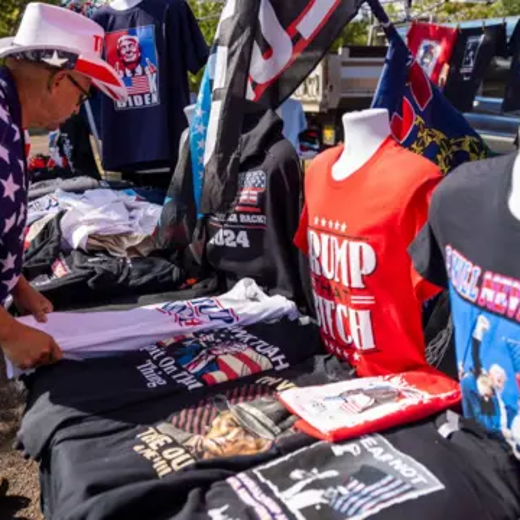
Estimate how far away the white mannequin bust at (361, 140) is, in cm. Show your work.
Edge pixels: (357, 111), (343, 179)
Physical size ≈ 20.7 cm
Apparent size = sqrt((357 - 343)^2 + (179 - 111)^2) = 69 px
Focal length ≈ 610 px
Depth = focal length * physical size / apparent size = 610 * 20.7 / 69 = 183.0 cm
